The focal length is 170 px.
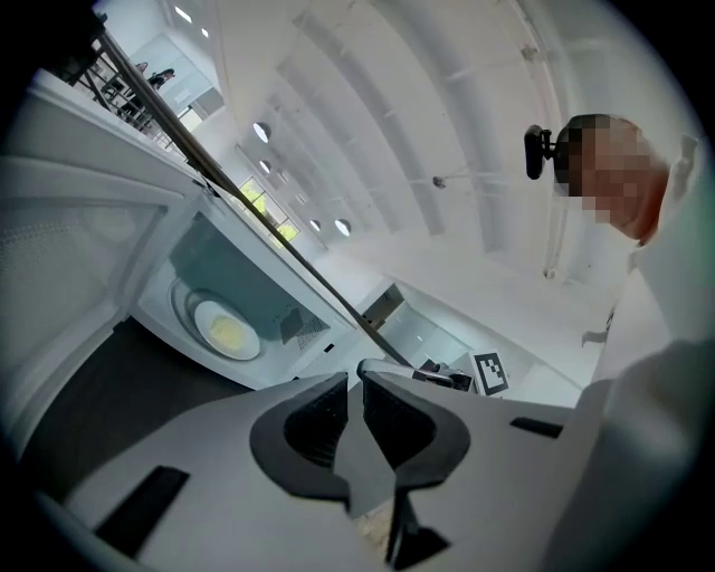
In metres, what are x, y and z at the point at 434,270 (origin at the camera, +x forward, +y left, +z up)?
(3.390, -1.665, 0.387)

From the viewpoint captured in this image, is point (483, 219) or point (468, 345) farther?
point (468, 345)

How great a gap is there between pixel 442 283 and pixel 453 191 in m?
1.750

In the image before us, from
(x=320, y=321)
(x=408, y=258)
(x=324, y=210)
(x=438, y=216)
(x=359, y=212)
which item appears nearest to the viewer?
(x=320, y=321)

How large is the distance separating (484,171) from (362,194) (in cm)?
351.0

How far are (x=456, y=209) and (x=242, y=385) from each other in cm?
383.0

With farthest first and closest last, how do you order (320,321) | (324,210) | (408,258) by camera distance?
(324,210) > (408,258) > (320,321)

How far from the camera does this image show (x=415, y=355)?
4403 mm

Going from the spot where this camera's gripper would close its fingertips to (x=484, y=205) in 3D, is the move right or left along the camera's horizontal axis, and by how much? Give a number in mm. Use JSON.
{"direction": "right", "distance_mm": 2144}

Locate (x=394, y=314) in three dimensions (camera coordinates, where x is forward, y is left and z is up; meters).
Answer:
(5.196, -1.236, -0.800)

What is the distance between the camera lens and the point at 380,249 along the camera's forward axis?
201.83 inches

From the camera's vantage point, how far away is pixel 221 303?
0.343 metres

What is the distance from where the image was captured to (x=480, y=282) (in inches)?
101.67

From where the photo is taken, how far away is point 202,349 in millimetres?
225

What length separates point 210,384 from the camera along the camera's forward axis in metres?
0.225

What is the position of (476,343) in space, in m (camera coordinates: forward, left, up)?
(3.338, -2.801, -1.264)

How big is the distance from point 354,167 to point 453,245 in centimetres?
325.7

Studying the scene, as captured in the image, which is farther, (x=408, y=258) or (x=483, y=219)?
(x=408, y=258)

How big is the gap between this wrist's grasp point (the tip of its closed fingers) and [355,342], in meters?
0.222

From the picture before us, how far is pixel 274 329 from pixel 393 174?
4.158 m

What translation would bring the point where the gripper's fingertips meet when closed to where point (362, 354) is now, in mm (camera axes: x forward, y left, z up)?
(226, -6, -82)

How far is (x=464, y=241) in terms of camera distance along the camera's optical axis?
10.712ft

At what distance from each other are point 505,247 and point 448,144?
2.043m

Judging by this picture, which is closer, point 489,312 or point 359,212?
point 489,312

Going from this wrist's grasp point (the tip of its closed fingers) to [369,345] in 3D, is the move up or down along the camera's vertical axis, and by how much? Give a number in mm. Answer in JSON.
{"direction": "down", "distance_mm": 64}

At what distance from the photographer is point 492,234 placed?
2564mm

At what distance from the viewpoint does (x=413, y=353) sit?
14.652 feet
